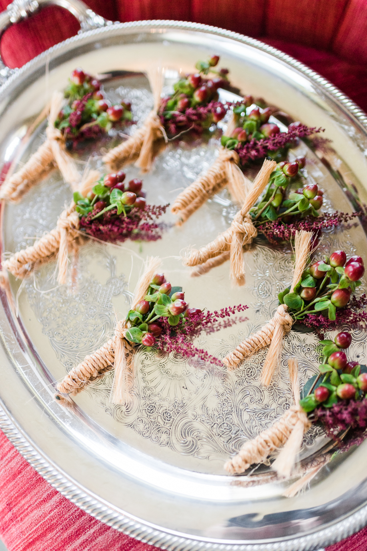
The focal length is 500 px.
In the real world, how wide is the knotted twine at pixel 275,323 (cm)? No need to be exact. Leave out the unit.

1

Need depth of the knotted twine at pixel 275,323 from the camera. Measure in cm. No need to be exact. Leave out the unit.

21

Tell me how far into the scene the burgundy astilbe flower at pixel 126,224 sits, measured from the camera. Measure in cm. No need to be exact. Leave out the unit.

24

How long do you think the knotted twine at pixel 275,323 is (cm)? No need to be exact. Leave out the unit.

7

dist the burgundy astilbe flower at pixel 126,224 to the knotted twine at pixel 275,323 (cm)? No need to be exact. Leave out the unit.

9

